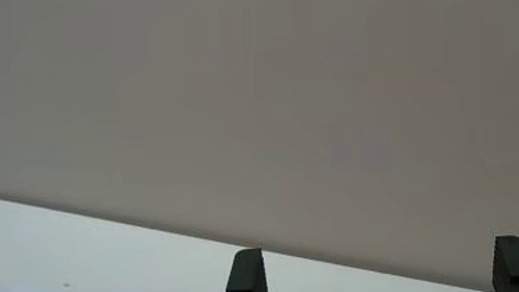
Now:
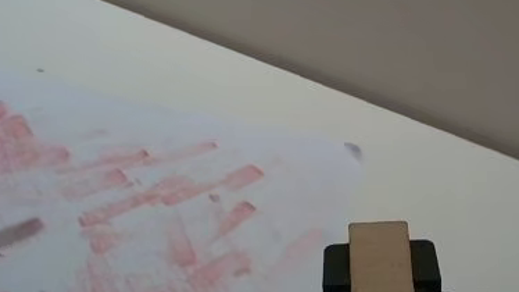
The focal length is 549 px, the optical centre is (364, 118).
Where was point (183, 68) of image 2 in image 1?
[181, 263]
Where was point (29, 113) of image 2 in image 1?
out of view
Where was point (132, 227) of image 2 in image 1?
out of view
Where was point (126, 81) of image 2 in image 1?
[136, 281]
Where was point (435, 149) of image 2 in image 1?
[390, 291]
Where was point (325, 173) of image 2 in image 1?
out of view
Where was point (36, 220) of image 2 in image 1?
out of view
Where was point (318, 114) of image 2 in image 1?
[293, 280]
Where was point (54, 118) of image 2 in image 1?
out of view
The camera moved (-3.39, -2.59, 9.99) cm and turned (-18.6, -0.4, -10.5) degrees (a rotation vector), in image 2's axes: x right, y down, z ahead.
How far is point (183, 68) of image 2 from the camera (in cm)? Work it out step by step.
In image 1: (181, 263)
Lens distortion: small
Corrected for the turn = (181, 263) rotated by (18.6, 0.4, 10.5) degrees = (183, 48)
Parallax in y = 48 − 68 = -20 px
Pixels from centre = 48 − 118 = -70 px
Depth = (focal length × move down − pixels from centre × move ahead) / parallax = (549 × (-2.59) − (-70) × 9.99) / (-20) = (-1421.91 − (-699.3)) / (-20) = -722.61 / (-20) = 36.1 cm
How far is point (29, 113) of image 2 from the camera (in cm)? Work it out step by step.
In image 1: out of view, so can't triangulate
Depth by eye ≈ 31.9 cm
